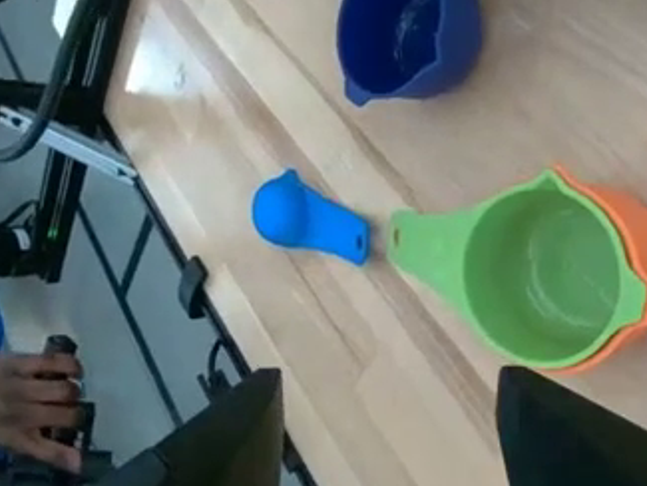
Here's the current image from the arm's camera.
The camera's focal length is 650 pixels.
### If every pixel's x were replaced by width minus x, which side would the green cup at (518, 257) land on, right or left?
left

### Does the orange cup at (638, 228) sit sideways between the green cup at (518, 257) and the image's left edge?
no

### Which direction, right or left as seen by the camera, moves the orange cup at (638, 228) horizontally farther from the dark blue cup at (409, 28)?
right

